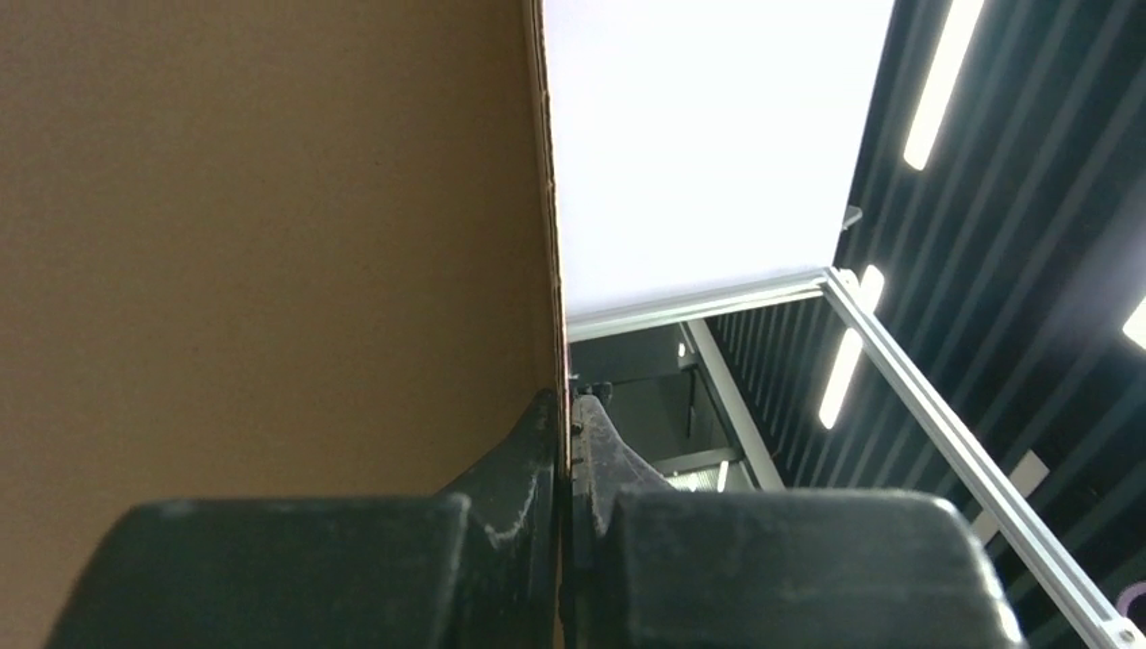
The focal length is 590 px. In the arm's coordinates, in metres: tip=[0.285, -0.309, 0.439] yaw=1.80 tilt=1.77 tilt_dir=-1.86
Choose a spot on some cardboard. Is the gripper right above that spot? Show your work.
Cardboard: at (280, 311)
Spot straight below the gripper: (410, 434)
Error right in the picture ~ -0.034 m
Error up in the picture ~ -0.015 m (measured in the arm's xy plane; from this camera angle, the point appears above the landing spot)
Picture right, in the arm's axes = (cos(yaw), sin(yaw)) = (cos(1.80), sin(1.80)) = (-0.227, 0.974)
Picture up, in the arm's axes = (-sin(yaw), cos(yaw)) = (-0.974, -0.227)
Move = error right * picture right + error up * picture up = -0.034 * (-0.227, 0.974) + (-0.015) * (-0.974, -0.227) = (0.022, -0.030) m
New position = tip + move = (0.285, -0.309) + (0.022, -0.030) = (0.307, -0.339) m
Length of the move = sqrt(0.022**2 + (-0.030)**2) = 0.037 m
Lined up (within 0.02 m)? 0.037 >= 0.02, so no
